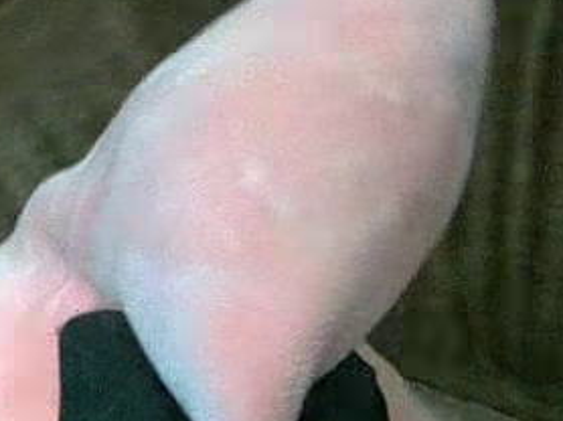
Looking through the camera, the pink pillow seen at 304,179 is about 0.072 m away.
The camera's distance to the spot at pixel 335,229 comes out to 0.071 m.
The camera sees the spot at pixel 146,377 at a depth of 0.067 m.
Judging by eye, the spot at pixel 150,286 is 0.070 m from the camera.
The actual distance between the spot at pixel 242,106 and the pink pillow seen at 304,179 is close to 0.011 m.
